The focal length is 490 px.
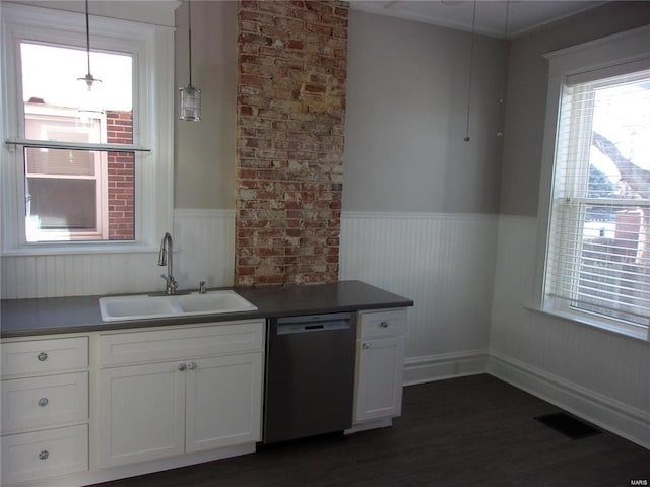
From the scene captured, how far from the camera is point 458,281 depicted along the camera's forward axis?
4086 mm

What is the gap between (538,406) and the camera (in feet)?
11.8

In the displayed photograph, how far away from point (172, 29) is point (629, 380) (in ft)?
11.8

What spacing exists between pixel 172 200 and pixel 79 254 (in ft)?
2.00

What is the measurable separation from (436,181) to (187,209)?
194 cm

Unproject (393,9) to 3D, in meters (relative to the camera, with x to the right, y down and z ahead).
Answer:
(0.48, -1.65, 3.49)

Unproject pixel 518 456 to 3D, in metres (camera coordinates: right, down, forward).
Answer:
(1.14, 1.26, 2.91)

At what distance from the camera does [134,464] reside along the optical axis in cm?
254

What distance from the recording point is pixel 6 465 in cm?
226

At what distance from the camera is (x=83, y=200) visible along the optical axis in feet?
9.65

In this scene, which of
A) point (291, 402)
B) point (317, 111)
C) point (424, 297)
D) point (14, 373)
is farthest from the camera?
point (424, 297)

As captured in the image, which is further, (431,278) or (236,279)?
(431,278)

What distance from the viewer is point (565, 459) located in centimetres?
291

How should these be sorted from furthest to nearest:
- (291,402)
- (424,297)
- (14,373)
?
(424,297)
(291,402)
(14,373)

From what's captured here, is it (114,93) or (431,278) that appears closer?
(114,93)

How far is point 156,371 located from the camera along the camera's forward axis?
8.14ft

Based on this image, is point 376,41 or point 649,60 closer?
point 649,60

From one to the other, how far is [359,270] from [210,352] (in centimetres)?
144

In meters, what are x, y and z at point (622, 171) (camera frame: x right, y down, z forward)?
(1.94, -0.47, 3.23)

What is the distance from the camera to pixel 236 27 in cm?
311

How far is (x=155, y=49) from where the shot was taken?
2930mm

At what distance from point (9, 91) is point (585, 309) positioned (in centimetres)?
389

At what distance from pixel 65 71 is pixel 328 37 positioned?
5.33 ft
